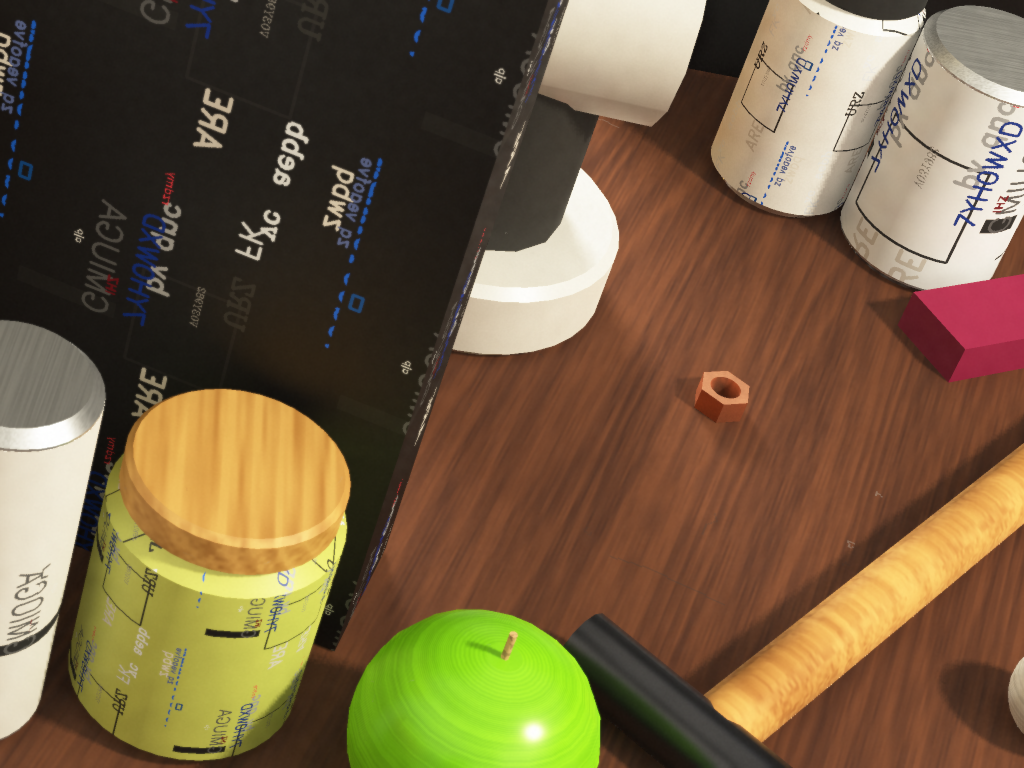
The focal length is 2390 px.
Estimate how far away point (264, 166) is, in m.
0.698
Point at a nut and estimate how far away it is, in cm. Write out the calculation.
Location: (721, 396)
Endpoints: (698, 387), (745, 407)
Apparent span = sqrt((745 - 698)**2 + (407 - 387)**2) = 51 px
True span ~ 2.0 cm
Depth = focal length * true span / apparent span = 2390 * 2.0 / 51 = 93.7 cm
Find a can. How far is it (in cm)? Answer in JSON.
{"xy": [946, 156], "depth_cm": 101.7}
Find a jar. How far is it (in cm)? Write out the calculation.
Location: (209, 574)
Endpoints: (170, 757), (253, 393)
Apparent span = sqrt((253 - 170)**2 + (757 - 393)**2) = 373 px
True span ~ 11.6 cm
Depth = focal length * true span / apparent span = 2390 * 11.6 / 373 = 74.3 cm
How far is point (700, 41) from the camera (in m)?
1.146
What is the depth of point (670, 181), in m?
1.077
